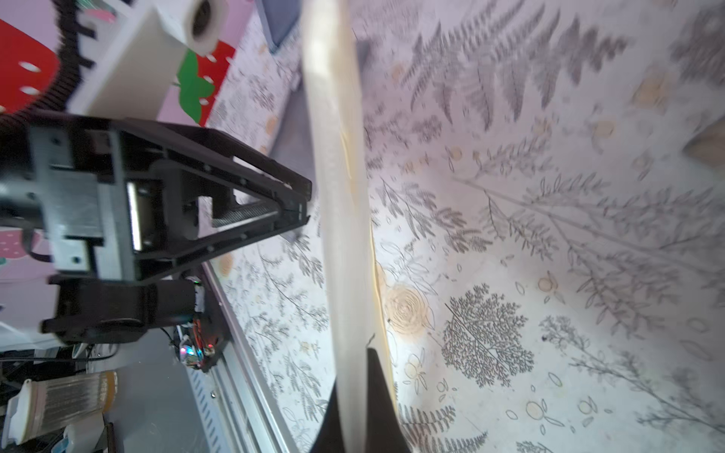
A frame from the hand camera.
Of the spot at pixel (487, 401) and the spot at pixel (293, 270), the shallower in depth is the spot at pixel (487, 401).
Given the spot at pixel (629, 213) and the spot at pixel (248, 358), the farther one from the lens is the spot at pixel (248, 358).
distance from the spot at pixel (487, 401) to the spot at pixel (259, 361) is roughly 25.0cm
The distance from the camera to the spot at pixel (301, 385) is 26.4cm.
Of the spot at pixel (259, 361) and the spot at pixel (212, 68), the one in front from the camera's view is the spot at pixel (259, 361).
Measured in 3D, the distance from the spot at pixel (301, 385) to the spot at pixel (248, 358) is 9.6cm.
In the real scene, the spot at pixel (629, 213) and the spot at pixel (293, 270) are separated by 28.3cm, point to point.
